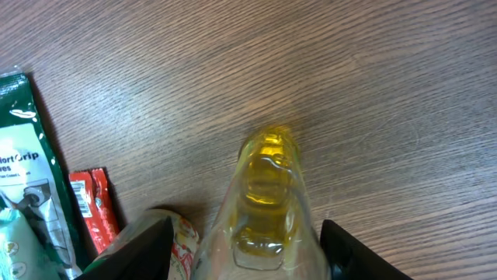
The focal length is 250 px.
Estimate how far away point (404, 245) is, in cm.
20.1
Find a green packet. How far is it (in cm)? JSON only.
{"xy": [33, 190], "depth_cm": 21.2}
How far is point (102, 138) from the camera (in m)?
0.207
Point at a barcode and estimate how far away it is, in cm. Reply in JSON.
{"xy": [76, 183], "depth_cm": 21.4}
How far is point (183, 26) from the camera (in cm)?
17.5
